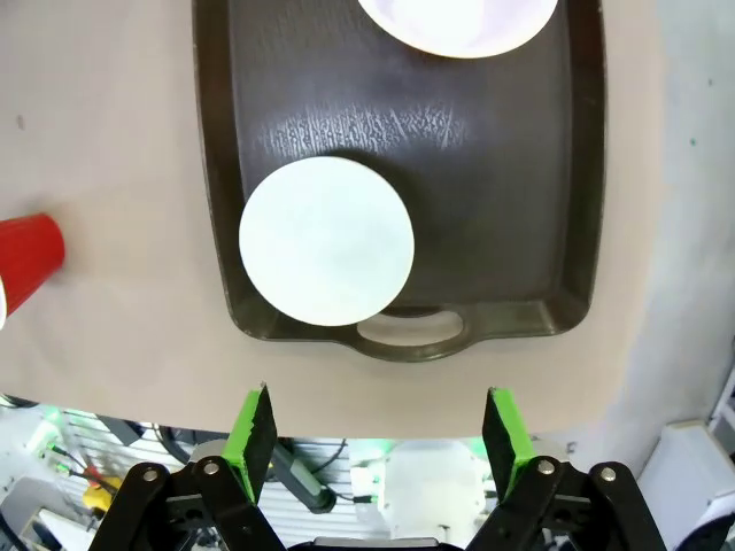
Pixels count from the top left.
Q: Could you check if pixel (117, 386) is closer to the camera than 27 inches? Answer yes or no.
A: Yes.
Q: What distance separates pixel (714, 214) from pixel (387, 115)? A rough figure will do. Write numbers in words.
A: Fifty-eight inches.
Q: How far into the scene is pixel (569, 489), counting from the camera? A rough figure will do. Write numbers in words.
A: Four inches.
